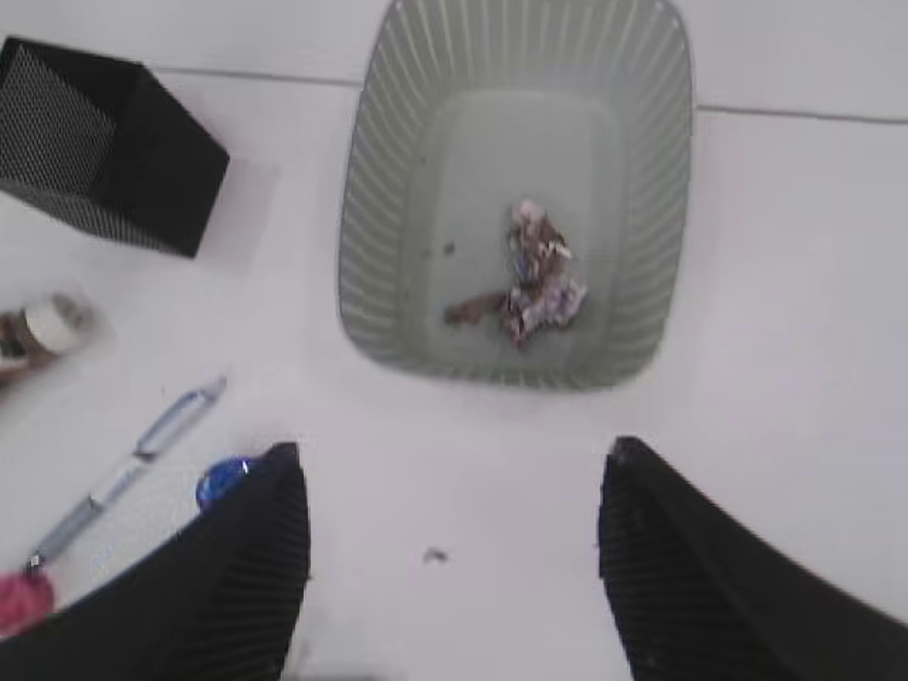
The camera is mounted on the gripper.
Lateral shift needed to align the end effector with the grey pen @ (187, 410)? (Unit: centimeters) The sideways correction needed to align the end effector with the grey pen @ (187, 410) is 14.4 centimeters left.
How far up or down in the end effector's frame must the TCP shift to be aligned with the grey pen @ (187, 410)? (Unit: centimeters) The up/down offset of the grey pen @ (187, 410) from the tool axis, in the gripper frame, is 14.1 centimeters down.
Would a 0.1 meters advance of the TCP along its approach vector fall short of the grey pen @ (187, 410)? Yes.
